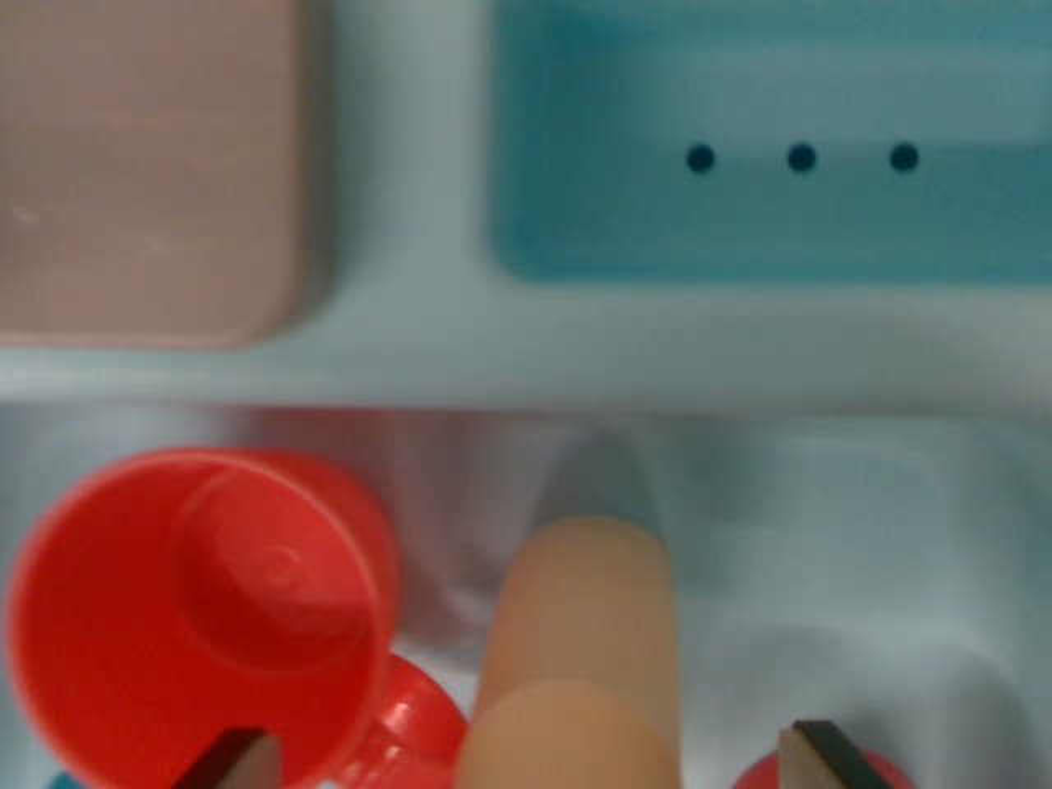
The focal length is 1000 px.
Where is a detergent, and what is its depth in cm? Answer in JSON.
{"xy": [579, 633], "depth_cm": 13.3}
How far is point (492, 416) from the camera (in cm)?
18.7
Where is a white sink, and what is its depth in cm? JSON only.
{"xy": [855, 544], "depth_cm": 18.9}
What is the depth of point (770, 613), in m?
0.19
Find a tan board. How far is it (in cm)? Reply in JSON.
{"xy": [150, 165], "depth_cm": 11.1}
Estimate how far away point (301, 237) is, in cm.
11.3
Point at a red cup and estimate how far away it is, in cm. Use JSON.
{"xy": [198, 609], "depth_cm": 19.0}
